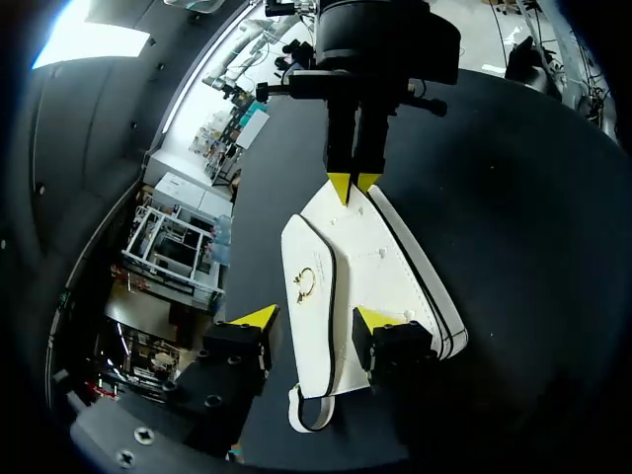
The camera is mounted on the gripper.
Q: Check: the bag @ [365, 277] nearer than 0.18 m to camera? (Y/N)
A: Y.
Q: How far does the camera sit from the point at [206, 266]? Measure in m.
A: About 3.67 m.
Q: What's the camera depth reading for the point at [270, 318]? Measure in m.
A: About 0.10 m.
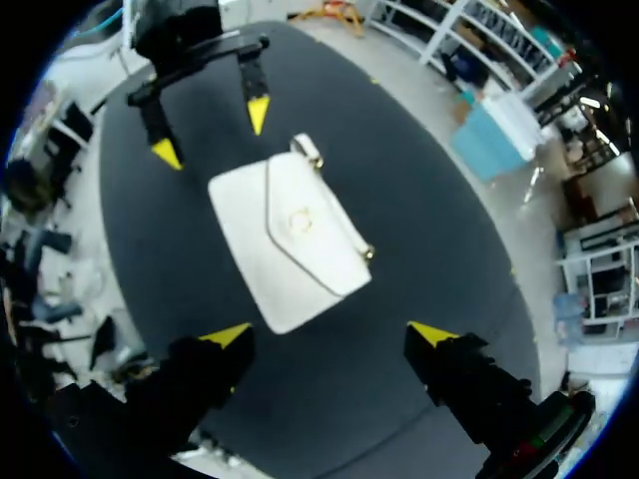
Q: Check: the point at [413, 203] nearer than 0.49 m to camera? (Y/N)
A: Y.
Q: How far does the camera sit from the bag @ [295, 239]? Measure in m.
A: About 0.23 m.
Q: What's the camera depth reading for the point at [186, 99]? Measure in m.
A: About 0.30 m.
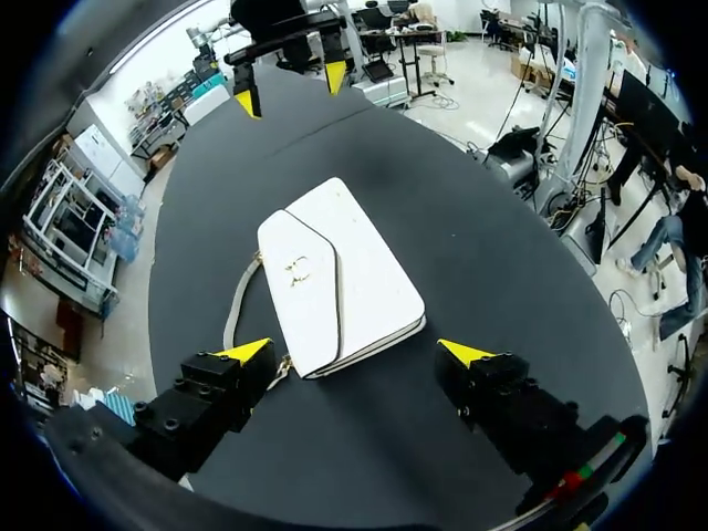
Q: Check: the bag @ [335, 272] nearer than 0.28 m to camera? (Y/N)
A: Y.
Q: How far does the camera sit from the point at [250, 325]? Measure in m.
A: About 0.28 m.
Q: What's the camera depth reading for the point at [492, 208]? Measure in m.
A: About 0.28 m.
